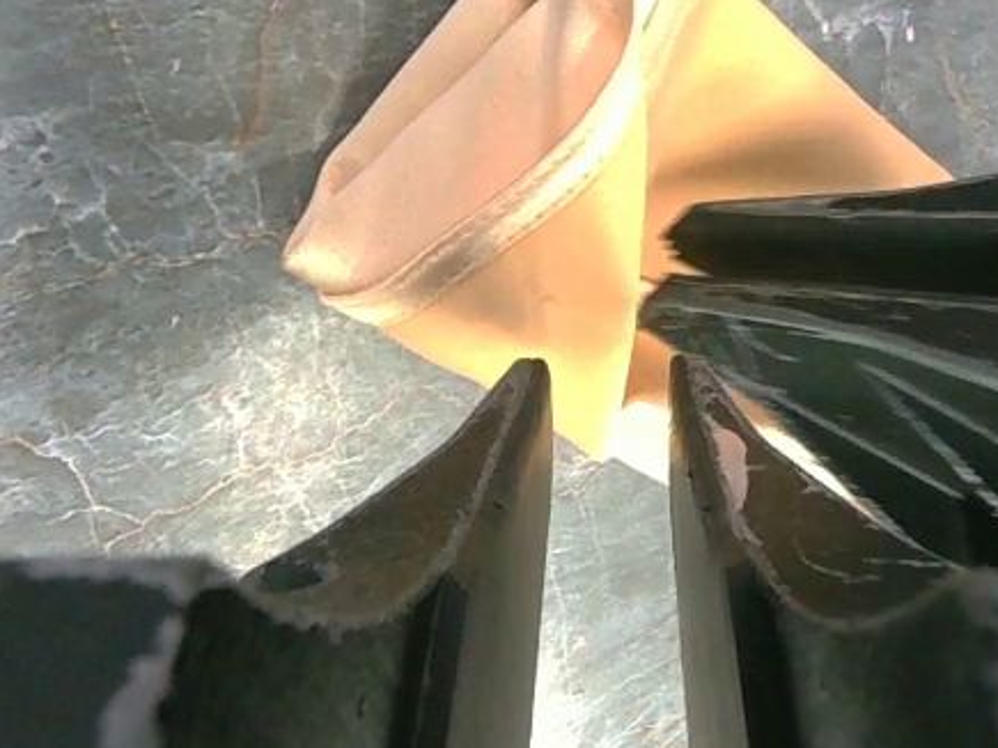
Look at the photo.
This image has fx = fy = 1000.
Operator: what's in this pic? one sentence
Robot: Dark gripper fingers at the bottom and another pair of dark jaws from the right are at a folded orange-tan cloth on a grey-green, marble-look surface.
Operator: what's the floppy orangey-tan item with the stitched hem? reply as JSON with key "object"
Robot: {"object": "cloth"}
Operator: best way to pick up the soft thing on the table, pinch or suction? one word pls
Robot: Pinch
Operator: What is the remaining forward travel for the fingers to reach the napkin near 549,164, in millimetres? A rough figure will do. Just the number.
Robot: 23
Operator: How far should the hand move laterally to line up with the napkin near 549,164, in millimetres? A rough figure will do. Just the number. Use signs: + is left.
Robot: 8
